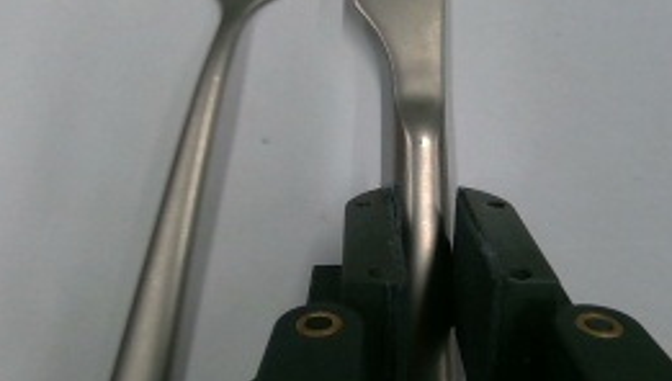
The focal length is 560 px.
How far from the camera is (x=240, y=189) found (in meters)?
0.122

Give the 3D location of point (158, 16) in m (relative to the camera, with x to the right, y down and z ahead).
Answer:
(-0.043, -0.042, 0.139)

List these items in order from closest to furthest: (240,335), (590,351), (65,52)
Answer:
(590,351), (240,335), (65,52)

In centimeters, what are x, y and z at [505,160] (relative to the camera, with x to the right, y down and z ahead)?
(3.7, -0.6, 11.8)

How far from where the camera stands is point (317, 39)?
0.132m

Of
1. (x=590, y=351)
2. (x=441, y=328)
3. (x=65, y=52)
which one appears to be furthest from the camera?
(x=65, y=52)

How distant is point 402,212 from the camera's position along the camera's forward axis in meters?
0.099

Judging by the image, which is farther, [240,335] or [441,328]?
[240,335]

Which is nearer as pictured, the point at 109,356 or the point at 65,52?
the point at 109,356

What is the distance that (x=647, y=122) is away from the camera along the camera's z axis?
118 millimetres

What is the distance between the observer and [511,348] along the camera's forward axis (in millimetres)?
73

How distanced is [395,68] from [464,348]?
0.055m

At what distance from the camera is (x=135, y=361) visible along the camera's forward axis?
111 millimetres

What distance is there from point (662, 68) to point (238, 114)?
96 millimetres

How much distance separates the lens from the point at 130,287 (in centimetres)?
11.8

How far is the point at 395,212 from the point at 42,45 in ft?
0.328

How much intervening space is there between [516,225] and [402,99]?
38mm

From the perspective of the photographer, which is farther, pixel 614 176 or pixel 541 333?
pixel 614 176

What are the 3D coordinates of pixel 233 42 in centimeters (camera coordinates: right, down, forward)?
(-2.4, -3.5, 13.4)

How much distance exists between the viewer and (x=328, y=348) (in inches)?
2.55

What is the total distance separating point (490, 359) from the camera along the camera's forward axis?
0.075m

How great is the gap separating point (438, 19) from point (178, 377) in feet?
0.292

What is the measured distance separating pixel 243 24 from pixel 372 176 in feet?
0.178
